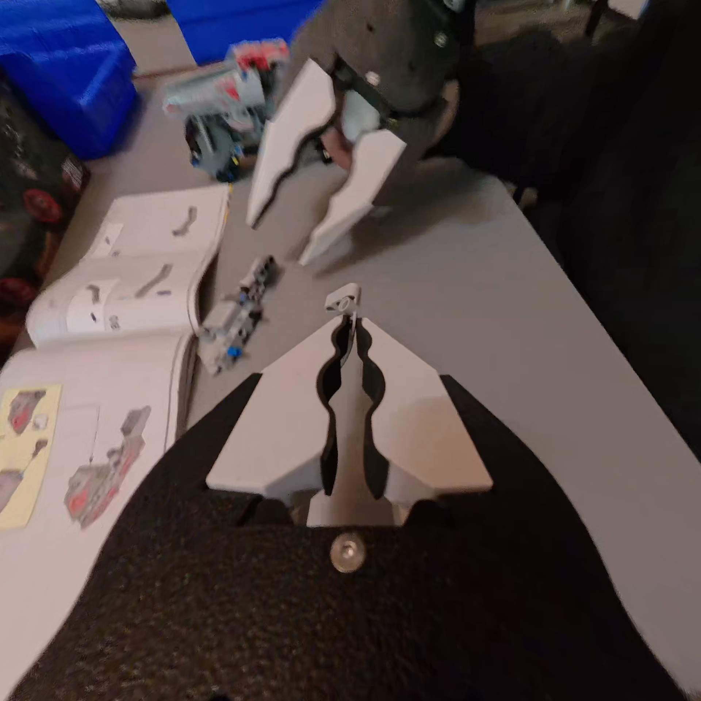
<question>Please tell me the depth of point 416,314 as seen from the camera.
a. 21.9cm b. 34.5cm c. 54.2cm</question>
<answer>a</answer>
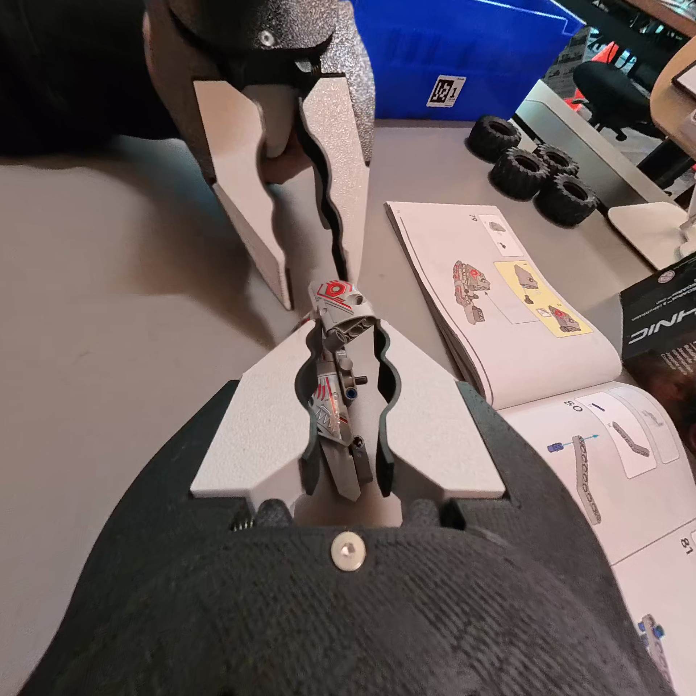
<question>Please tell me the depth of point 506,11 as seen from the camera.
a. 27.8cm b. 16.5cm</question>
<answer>a</answer>
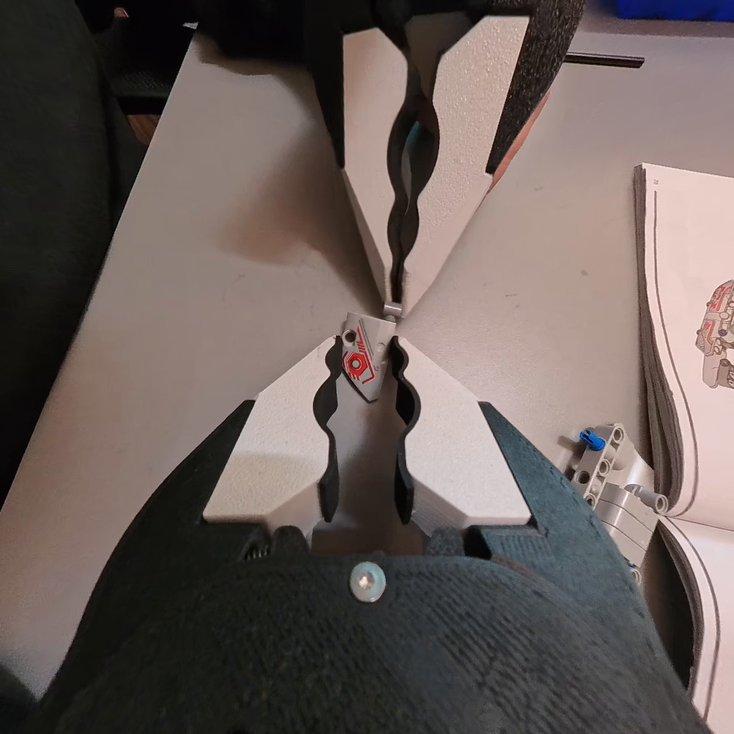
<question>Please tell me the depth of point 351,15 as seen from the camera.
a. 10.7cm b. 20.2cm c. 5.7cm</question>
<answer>a</answer>
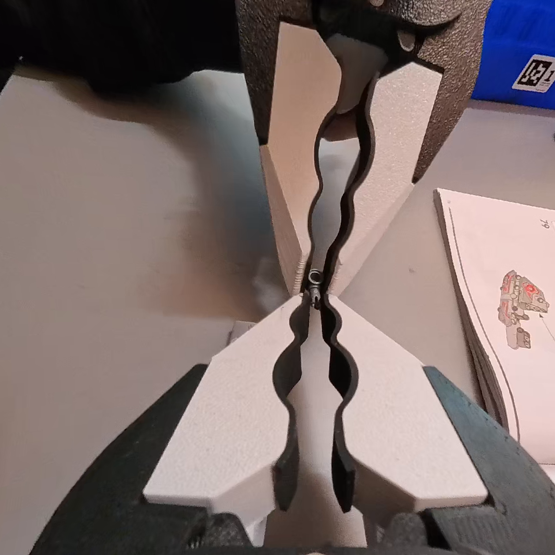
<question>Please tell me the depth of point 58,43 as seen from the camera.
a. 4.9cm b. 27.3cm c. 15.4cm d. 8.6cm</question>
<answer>b</answer>
